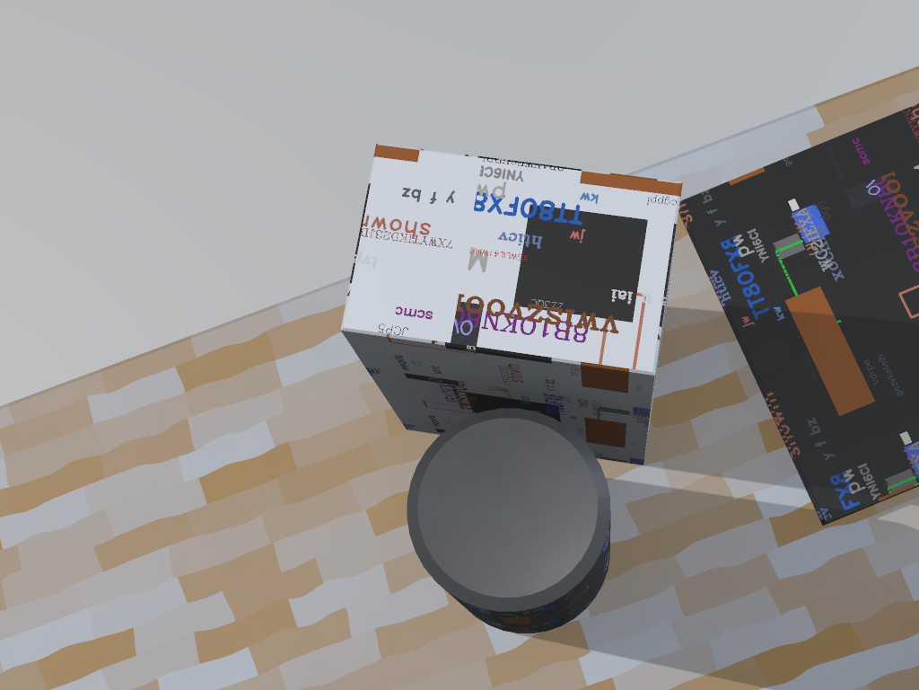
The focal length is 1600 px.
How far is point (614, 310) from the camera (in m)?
0.48
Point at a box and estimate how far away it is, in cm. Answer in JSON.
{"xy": [513, 292], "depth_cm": 48.6}
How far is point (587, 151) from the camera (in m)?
1.33
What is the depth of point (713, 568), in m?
0.62
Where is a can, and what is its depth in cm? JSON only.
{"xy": [512, 519], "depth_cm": 51.4}
